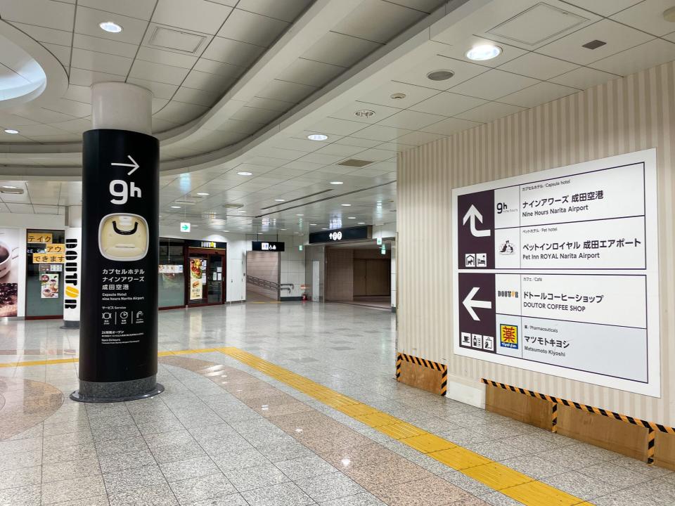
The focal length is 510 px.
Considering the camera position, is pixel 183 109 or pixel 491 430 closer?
pixel 491 430

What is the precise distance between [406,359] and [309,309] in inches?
560

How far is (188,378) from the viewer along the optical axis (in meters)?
7.95

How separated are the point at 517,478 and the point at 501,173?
3.54 metres

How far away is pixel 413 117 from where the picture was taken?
6.36 meters

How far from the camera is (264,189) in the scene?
11.9 m

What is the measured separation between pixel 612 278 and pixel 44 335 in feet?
43.8

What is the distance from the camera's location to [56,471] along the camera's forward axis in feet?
14.0

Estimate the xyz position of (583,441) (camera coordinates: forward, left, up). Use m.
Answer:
(5.14, -2.50, -1.91)

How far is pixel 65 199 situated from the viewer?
545 inches

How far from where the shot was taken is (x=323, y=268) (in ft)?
85.5

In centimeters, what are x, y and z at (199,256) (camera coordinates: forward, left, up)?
(2336, 636, -18)

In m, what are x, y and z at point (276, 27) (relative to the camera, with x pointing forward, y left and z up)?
(4.91, 0.59, 2.19)

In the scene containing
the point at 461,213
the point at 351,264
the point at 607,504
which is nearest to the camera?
the point at 607,504

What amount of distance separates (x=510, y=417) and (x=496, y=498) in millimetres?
2313

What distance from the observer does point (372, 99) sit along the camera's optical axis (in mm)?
5730

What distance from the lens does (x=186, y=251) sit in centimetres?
2242

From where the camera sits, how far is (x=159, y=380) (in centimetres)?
776

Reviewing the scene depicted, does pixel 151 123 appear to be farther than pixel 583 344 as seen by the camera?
Yes

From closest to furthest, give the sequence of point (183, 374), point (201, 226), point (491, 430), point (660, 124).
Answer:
point (660, 124) < point (491, 430) < point (183, 374) < point (201, 226)

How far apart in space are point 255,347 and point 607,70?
8.70 m

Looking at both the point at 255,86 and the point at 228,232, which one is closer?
the point at 255,86

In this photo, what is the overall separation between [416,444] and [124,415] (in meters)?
3.36
